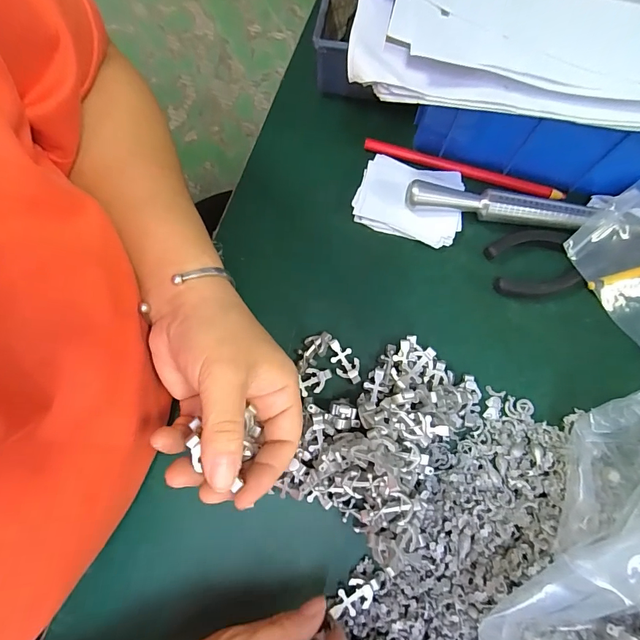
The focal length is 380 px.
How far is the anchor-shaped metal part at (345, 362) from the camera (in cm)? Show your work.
Edges: (330, 342), (359, 382)
Physical size parallel to the image plane ≈ 3.6 cm
Size in the image = √((359 − 330)² + (382 − 342)²) = 49 px
Depth = focal length × physical size / size in the image = 380 × 3.6 / 49 = 27.9 cm
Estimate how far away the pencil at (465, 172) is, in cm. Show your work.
Edges: (363, 143), (565, 198)
Physical size parallel to the image plane ≈ 17.5 cm
Size in the image = √((565 − 363)² + (198 − 143)²) = 209 px
Depth = focal length × physical size / size in the image = 380 × 17.5 / 209 = 31.8 cm
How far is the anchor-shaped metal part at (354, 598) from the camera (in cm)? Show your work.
Edges: (332, 618), (376, 581)
Physical size parallel to the image plane ≈ 3.7 cm
Size in the image = √((376 − 332)² + (618 − 581)²) = 57 px
Depth = focal length × physical size / size in the image = 380 × 3.7 / 57 = 24.7 cm
